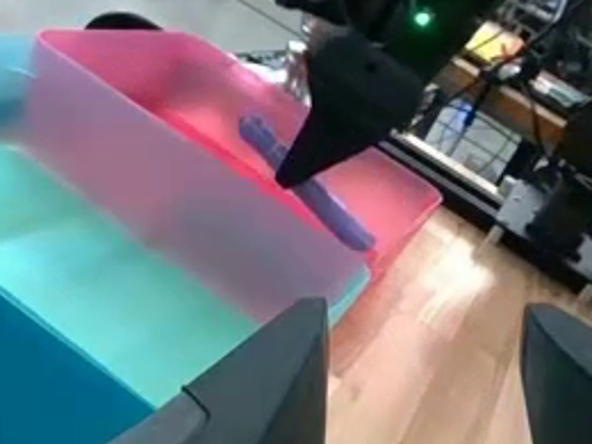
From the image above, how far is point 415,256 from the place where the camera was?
0.611m

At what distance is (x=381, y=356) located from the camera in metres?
0.455

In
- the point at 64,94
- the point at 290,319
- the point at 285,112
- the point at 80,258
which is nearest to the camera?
the point at 290,319

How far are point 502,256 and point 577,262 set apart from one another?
83 mm

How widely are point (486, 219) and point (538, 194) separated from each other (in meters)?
0.108

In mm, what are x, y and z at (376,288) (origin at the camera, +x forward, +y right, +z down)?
(532, 60, 47)

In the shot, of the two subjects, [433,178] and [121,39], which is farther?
[433,178]

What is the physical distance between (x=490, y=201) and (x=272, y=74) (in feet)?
0.913

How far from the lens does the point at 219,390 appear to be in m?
0.076

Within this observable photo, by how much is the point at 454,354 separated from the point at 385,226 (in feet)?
0.408

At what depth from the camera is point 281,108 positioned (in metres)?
0.599

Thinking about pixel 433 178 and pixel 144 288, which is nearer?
pixel 144 288

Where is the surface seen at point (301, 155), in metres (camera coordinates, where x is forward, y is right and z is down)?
(0.460, 0.005, -0.041)

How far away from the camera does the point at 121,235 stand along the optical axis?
17.24 inches

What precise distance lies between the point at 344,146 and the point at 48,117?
179 mm

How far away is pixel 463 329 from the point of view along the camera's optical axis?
53.2 centimetres

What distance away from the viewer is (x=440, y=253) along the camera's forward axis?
2.107 feet

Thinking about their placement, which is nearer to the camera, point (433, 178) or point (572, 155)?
point (572, 155)

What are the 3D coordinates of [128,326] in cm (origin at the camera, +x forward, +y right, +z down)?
(37.4, -8.1, 5.1)

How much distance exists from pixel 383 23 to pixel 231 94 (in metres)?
0.221

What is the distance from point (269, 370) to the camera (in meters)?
0.081

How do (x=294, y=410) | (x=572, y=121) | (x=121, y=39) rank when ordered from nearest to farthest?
1. (x=294, y=410)
2. (x=121, y=39)
3. (x=572, y=121)

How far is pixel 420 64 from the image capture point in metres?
0.418
